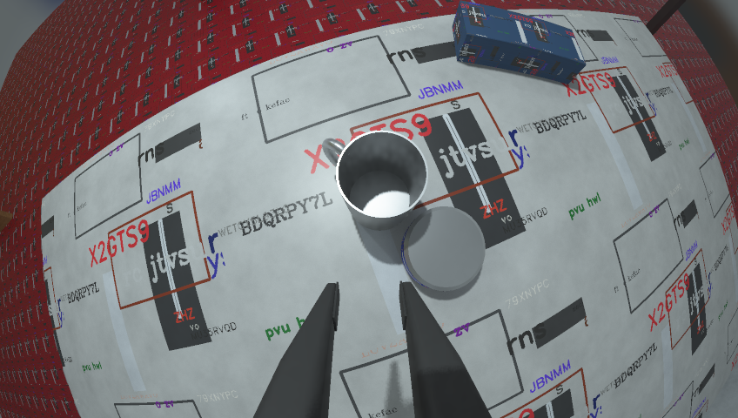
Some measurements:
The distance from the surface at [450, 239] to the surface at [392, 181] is 0.094 metres.
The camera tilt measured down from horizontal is 78 degrees.
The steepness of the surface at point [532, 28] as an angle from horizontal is 0 degrees.
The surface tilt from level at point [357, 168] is 88 degrees.
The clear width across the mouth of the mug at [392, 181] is 0.071 metres.
